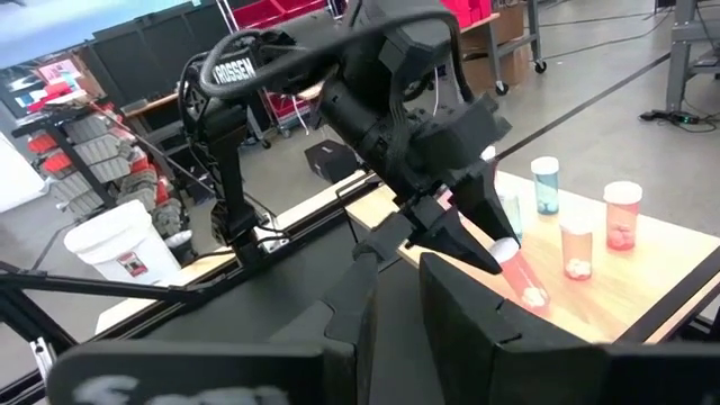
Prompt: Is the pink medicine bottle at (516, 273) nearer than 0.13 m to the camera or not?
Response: no

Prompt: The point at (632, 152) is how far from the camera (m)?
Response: 2.19

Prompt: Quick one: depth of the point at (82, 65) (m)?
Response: 2.87

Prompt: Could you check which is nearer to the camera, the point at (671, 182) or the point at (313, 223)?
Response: point at (313, 223)

